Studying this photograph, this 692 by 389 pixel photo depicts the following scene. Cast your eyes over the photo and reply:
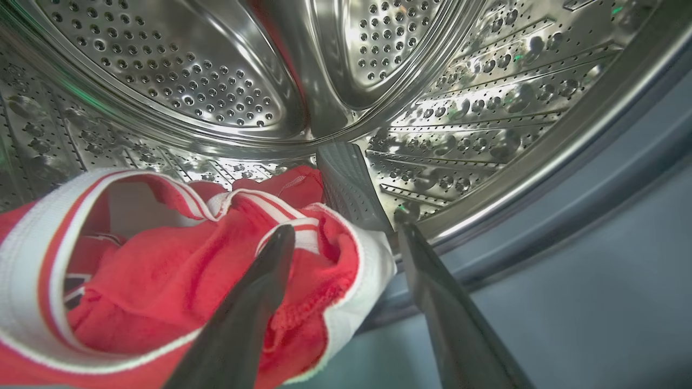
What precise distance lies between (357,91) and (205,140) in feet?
0.725

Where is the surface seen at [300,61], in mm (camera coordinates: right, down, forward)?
(-58, -182, 319)

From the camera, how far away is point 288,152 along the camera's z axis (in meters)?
0.393

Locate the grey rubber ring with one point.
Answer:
(594, 216)

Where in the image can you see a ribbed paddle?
(349,184)

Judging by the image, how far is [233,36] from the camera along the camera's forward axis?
30.0 cm

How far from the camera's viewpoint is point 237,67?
0.324 metres

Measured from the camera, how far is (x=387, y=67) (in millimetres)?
331

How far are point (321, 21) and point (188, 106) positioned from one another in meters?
0.205

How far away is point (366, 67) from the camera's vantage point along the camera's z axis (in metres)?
0.333

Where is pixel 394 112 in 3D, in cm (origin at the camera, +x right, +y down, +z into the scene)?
(6.2, -12.9, 34.4)

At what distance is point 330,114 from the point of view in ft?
1.215

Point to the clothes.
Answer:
(151,280)

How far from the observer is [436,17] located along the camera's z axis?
0.940 feet

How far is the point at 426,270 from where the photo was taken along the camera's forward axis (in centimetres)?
7.9

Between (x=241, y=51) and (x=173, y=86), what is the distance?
101 mm

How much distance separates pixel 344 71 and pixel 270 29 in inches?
3.82

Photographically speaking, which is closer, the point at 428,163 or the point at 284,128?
the point at 428,163
